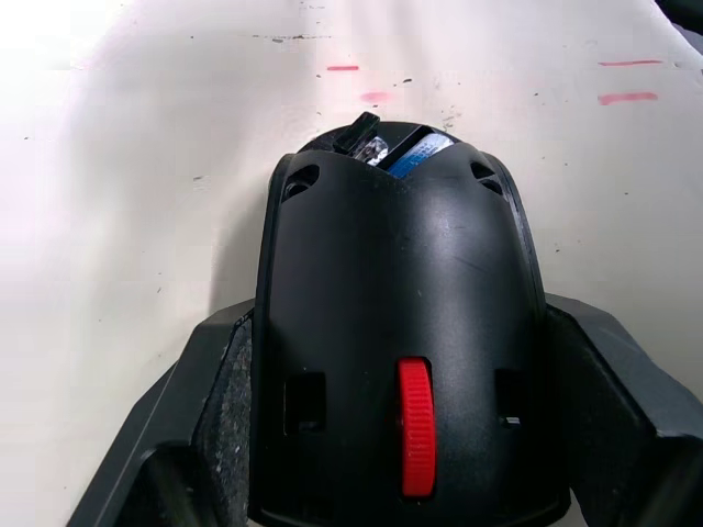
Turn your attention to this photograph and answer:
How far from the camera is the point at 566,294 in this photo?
0.368 feet

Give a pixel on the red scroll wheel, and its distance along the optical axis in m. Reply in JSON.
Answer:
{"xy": [416, 443], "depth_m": 0.068}

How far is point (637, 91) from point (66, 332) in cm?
20.2

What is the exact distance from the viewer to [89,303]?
11.2 centimetres

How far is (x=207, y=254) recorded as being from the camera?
0.119 metres

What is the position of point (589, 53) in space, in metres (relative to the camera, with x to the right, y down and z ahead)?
(0.094, -0.083, 0.171)

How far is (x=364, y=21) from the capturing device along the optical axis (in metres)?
0.183

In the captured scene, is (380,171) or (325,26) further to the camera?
(325,26)

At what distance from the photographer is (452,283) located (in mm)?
84

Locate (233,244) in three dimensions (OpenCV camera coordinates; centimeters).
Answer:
(-3.3, -0.5, 12.0)

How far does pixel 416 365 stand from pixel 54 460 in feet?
0.267

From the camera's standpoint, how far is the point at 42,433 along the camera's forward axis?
0.312 feet

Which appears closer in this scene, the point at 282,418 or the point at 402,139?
the point at 282,418

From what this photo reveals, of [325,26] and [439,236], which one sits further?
[325,26]

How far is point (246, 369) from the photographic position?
77 mm

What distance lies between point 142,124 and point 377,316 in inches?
4.69

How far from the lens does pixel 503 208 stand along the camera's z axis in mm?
99

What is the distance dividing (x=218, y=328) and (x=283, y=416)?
0.062ft

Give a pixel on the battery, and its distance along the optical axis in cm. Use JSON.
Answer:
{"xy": [416, 154], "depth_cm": 10.7}
